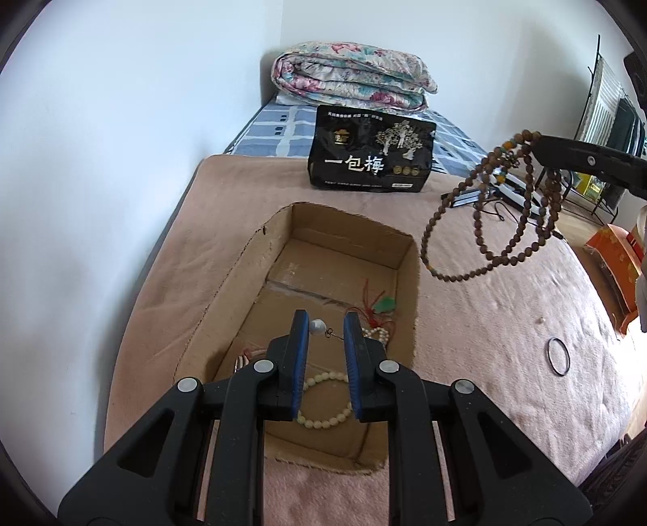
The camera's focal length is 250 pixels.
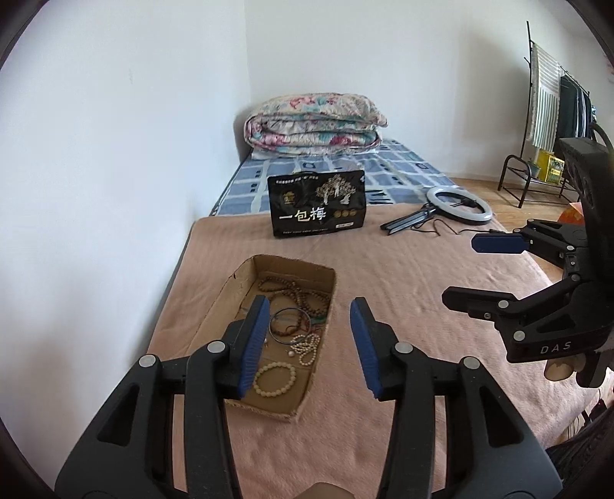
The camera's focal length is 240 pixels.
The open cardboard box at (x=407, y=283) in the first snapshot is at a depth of 10.4 inches.
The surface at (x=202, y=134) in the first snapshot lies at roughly 17.5 inches from the camera.
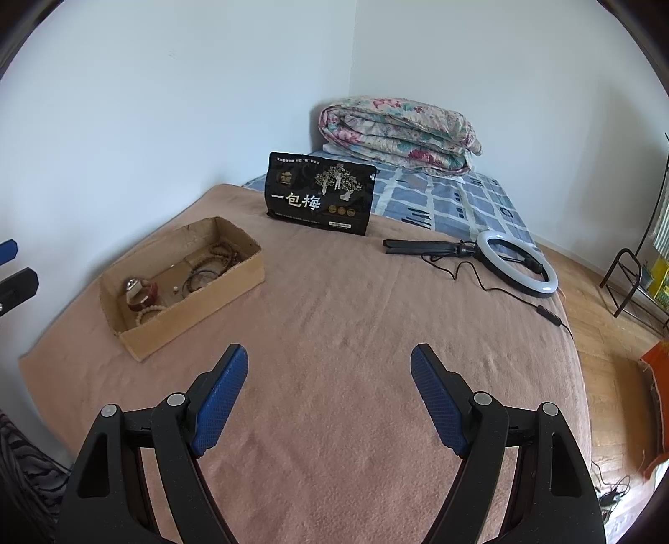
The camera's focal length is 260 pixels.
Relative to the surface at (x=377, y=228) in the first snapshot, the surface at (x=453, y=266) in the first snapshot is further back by 2.0 inches.
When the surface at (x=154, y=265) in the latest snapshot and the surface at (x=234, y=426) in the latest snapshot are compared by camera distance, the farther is the surface at (x=154, y=265) in the latest snapshot.
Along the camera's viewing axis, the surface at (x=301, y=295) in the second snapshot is 16.3 inches out.
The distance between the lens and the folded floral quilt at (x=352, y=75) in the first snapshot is 33.2 inches.
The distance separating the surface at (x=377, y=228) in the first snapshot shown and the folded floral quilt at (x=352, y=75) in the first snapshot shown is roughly 35.8 inches.
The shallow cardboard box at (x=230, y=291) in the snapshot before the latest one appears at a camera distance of 15.0 inches.
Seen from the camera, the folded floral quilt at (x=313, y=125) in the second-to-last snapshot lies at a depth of 42.4 inches.
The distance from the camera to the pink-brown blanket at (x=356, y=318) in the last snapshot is 14.4 inches.
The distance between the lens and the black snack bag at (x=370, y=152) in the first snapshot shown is 16.1 inches.
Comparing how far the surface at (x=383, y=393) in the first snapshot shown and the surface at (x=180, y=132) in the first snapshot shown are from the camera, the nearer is the surface at (x=383, y=393) in the first snapshot shown.
